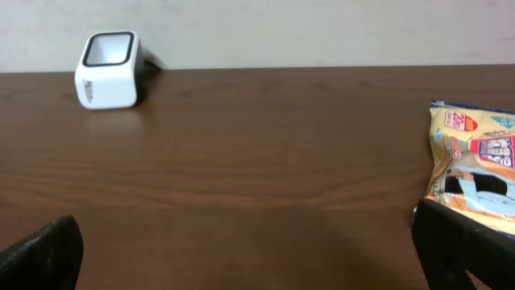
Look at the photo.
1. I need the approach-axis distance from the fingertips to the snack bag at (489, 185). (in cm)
15.2 centimetres
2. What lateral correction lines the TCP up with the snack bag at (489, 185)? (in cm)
Right by 21.0 centimetres
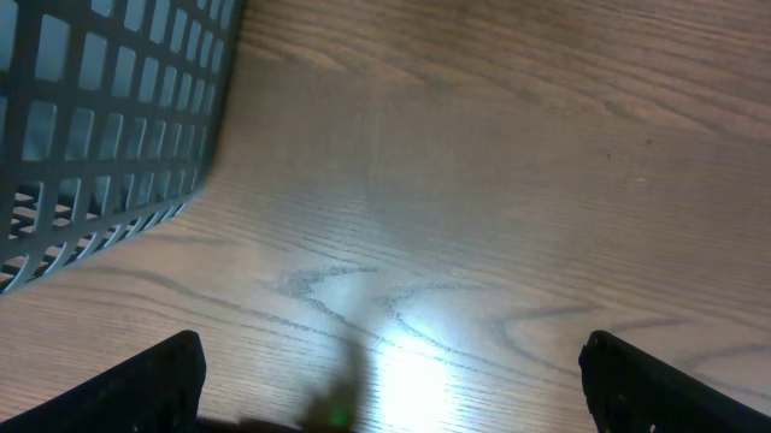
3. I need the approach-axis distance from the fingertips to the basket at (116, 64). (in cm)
14.3 centimetres
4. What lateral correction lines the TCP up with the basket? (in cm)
Left by 14.0 centimetres
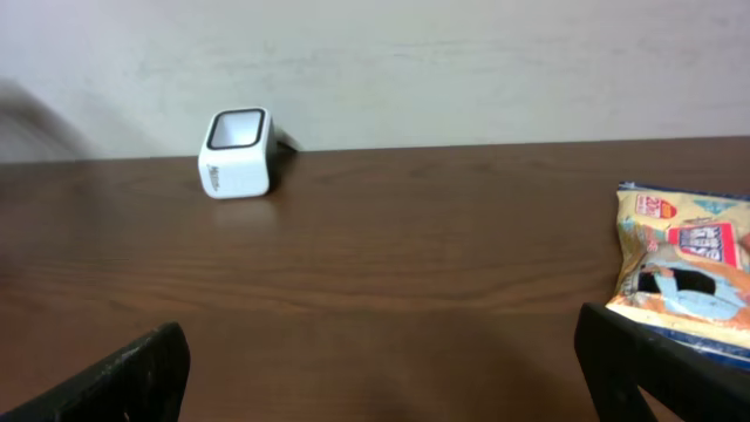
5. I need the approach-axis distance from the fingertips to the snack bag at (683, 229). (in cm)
23.2 centimetres
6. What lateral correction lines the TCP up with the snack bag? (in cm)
Right by 28.0 centimetres
